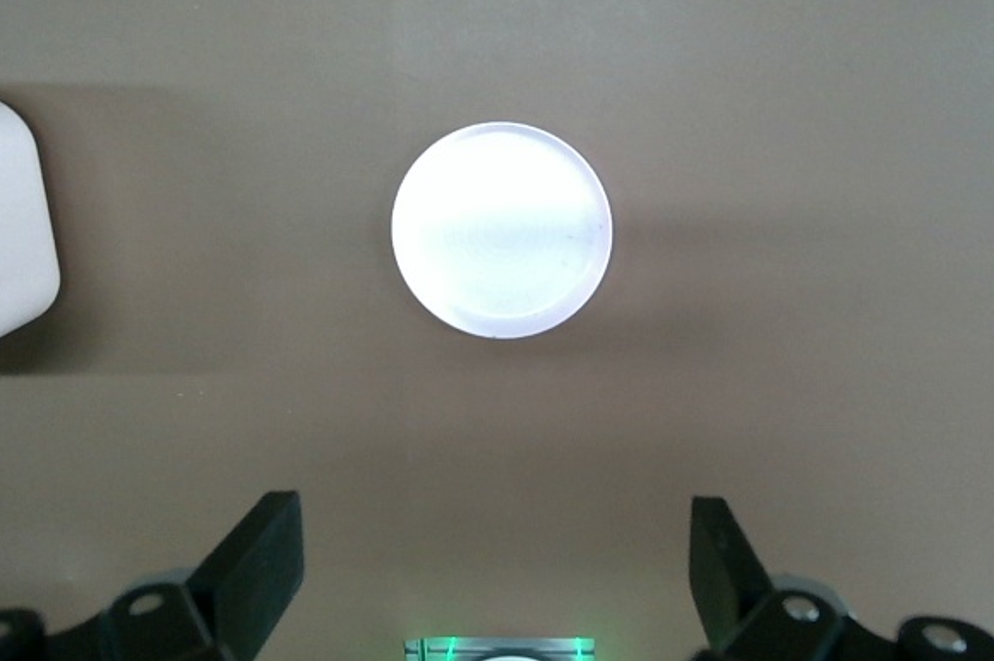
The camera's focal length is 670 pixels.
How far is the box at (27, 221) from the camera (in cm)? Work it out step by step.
True size: about 16.4 cm
Endpoints: (27, 125), (27, 324)
Size in the image = 324 - 125 = 199 px
Distance from the camera = focal length * true size / size in the image = 670 * 16.4 / 199 = 55.2 cm
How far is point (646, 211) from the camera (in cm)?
57.0
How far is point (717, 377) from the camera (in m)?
0.606
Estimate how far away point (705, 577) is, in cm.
13.7
